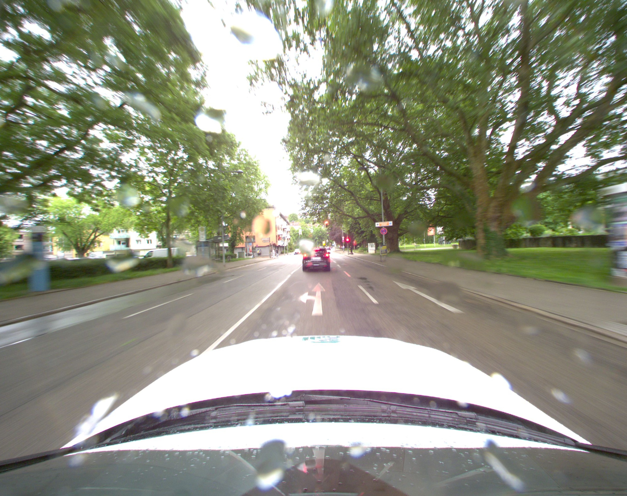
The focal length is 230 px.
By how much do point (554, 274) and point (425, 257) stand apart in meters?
11.8

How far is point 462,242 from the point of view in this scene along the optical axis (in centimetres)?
4042

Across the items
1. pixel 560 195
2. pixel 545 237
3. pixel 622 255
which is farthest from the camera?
pixel 545 237

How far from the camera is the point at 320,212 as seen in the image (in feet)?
115

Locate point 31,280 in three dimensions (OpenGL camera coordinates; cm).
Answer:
(-1437, -169, -1178)

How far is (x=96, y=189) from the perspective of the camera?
22623 millimetres

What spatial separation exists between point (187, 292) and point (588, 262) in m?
18.2

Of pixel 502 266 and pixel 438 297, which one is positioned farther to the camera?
pixel 502 266

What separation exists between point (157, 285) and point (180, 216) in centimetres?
1528

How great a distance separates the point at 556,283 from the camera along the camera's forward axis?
7510mm

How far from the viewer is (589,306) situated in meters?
5.14

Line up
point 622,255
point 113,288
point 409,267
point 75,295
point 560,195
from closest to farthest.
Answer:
point 622,255, point 75,295, point 113,288, point 409,267, point 560,195

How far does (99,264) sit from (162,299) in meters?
11.1

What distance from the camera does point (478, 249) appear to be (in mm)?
14323

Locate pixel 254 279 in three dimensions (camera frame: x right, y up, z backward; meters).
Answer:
(-3.38, -1.71, -12.47)

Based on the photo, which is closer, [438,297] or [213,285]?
[438,297]

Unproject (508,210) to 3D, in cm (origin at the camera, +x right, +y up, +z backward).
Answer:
(1090, 203, -1344)

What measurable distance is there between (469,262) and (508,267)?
276 cm

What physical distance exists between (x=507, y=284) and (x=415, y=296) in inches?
145

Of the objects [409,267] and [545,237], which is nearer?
[409,267]

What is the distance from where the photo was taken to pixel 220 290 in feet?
31.0

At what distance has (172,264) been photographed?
21.2m

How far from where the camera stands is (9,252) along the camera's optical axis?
43900 millimetres
